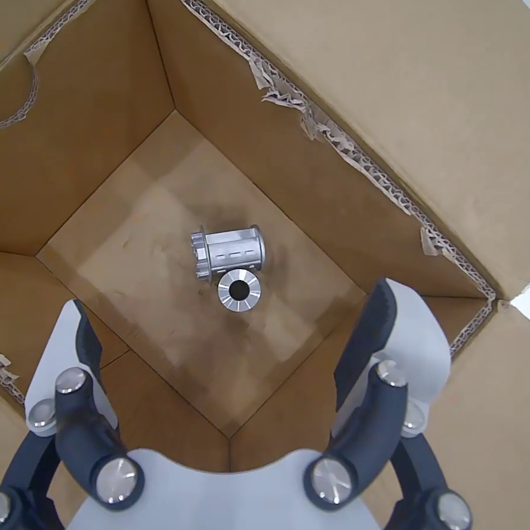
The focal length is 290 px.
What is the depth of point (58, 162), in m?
0.237
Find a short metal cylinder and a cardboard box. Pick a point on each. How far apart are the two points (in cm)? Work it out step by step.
Short metal cylinder: at (221, 252), depth ≈ 26.1 cm
Cardboard box: at (62, 119), depth ≈ 20.8 cm
Offset in the image plane ≈ 15.1 cm
Depth offset = 26.1 - 20.8 = 5.3 cm
Distance = sqrt(offset in the image plane^2 + depth offset^2) = sqrt(15.1^2 + 5.3^2) = 16.0 cm
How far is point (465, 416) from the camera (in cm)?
15.7
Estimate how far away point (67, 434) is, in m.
0.071
